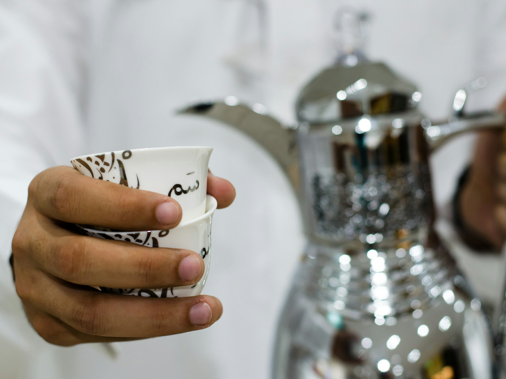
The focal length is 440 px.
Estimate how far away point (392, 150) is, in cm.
30.7
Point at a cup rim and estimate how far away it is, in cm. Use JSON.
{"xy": [147, 150], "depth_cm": 18.8}
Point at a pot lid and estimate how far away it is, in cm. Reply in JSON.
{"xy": [354, 83], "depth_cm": 30.8}
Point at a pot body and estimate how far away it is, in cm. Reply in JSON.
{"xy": [365, 181], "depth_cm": 30.5}
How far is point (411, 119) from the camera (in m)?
0.32
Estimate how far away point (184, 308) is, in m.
0.20
